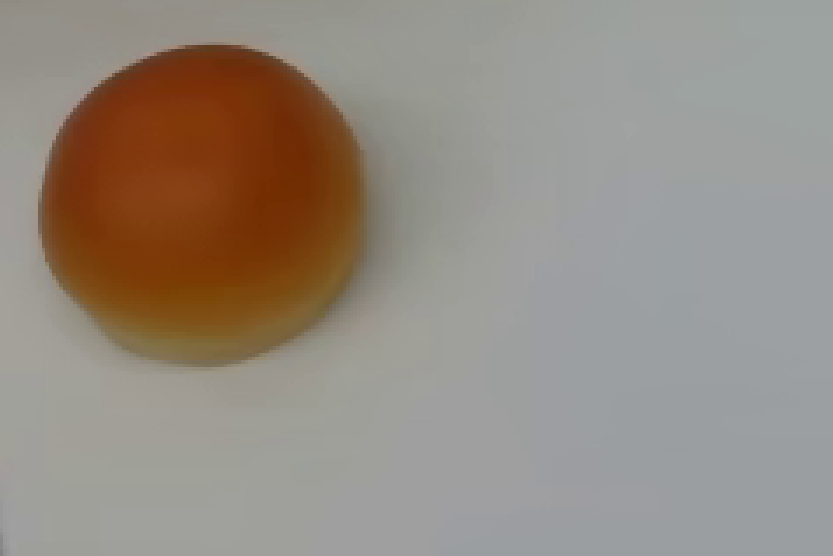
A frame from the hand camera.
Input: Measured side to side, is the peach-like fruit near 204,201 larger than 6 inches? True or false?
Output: false
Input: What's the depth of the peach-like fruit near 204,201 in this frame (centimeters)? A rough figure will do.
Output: 42 centimeters
